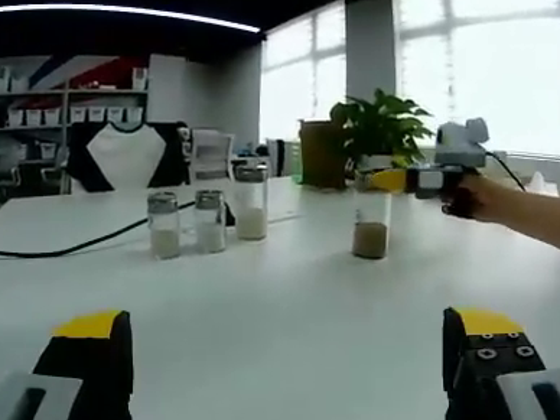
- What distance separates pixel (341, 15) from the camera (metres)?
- It's about 2.980 m away.
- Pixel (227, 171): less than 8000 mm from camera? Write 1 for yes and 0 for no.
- 1
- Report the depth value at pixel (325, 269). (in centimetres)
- Looks like 40.2 cm.
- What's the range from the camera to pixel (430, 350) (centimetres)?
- About 21.6 cm from the camera.
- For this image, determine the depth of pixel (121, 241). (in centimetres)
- I'd say 47.3 cm.
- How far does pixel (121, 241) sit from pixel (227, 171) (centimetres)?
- They're about 274.0 cm apart.
